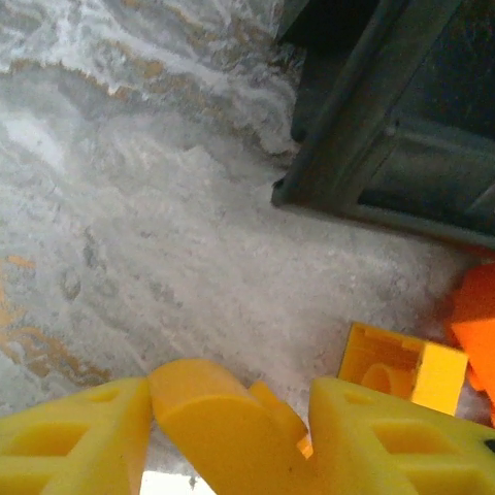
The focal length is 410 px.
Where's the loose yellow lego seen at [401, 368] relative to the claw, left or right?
Right
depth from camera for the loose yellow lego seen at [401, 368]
Approximately 10.3 centimetres
